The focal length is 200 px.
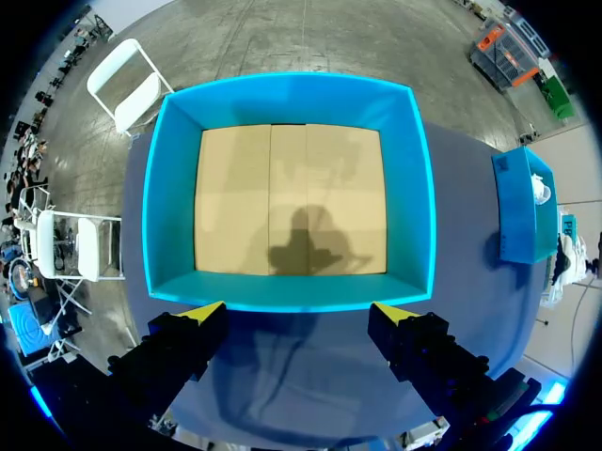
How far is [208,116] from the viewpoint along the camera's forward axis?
0.285m

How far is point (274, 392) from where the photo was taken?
0.344 meters

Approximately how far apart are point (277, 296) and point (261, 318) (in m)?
0.146

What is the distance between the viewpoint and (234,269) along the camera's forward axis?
0.337 meters

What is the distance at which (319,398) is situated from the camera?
0.344m

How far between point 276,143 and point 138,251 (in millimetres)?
382

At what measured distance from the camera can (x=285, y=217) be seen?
0.337 metres

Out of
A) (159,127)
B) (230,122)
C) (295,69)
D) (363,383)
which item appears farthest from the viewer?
(295,69)

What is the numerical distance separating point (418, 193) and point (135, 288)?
59.3 cm

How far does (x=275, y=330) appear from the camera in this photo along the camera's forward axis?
0.343 meters

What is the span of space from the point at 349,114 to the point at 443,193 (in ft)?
0.861

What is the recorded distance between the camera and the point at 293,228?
337 mm

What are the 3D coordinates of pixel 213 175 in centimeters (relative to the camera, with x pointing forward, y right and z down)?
(33.5, -16.0, -10.2)

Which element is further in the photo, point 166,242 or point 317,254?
point 317,254

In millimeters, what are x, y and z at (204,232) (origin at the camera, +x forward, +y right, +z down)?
(336, -173, 4)

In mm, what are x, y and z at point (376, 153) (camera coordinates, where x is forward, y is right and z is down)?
(338, 147, -146)

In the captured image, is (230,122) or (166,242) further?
(230,122)

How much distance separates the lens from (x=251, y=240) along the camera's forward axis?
337mm

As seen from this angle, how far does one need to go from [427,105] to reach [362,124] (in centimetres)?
146.7

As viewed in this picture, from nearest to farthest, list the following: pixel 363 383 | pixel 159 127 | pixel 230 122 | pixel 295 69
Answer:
pixel 159 127 < pixel 230 122 < pixel 363 383 < pixel 295 69

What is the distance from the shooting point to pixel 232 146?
335 mm

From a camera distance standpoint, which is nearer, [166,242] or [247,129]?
[166,242]

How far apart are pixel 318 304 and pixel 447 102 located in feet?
6.609
